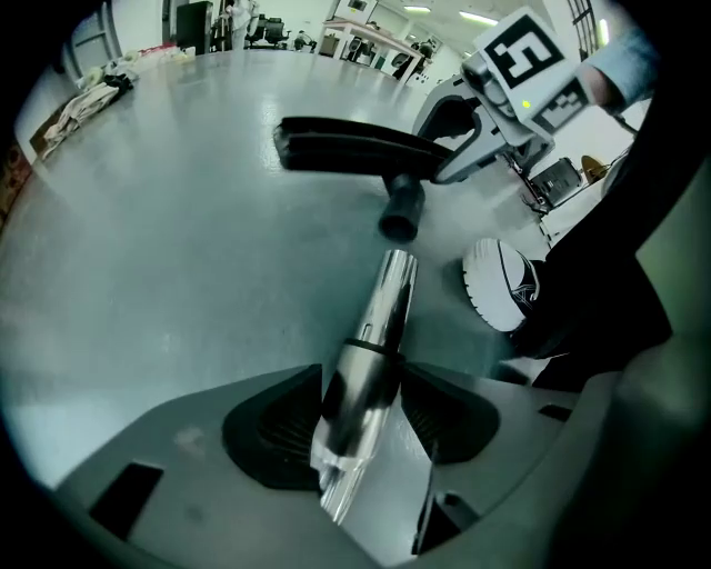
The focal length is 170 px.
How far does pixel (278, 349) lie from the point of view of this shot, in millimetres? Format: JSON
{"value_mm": 104}
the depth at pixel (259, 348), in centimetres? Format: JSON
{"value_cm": 10.0}
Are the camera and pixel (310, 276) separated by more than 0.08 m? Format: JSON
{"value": true}
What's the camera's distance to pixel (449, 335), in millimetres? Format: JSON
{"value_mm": 158}
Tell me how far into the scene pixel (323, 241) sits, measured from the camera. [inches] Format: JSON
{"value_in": 5.5}
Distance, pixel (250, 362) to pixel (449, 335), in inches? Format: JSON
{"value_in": 7.0}
